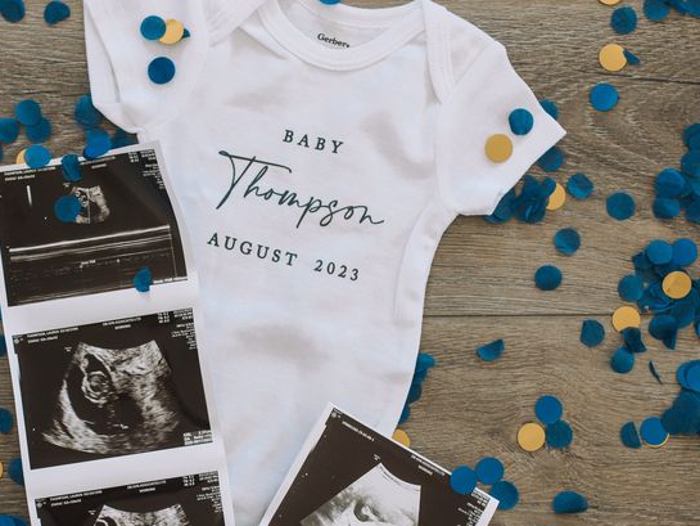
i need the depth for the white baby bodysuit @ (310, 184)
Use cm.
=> ~92.4 cm.
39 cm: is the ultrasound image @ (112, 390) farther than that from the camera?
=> Yep.
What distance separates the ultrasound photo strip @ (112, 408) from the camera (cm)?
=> ~91.4 cm.
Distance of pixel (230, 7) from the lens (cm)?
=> ~92.1 cm.
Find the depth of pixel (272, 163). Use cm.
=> ~92.4 cm.
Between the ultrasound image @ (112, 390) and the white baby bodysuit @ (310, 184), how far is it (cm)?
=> ~16.3 cm.
